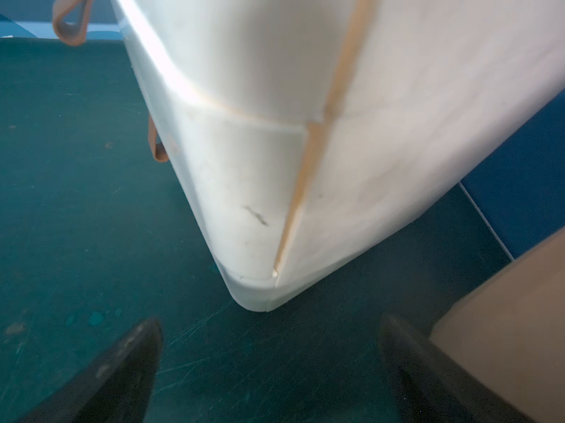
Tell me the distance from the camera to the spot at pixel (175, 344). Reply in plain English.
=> It's about 0.149 m away.
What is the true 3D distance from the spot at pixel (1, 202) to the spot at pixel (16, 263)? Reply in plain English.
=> 0.060 m
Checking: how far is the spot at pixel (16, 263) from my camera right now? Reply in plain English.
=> Close to 0.155 m.
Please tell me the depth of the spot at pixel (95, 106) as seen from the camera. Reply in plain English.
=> The depth is 0.244 m.
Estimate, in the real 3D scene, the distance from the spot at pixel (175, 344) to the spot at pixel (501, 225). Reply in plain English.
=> Straight line: 0.328 m.
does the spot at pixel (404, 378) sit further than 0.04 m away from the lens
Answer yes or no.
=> Yes
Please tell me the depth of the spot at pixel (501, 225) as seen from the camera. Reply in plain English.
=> Roughly 0.269 m from the viewpoint.
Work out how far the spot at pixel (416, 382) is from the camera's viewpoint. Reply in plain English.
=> Depth: 0.080 m.
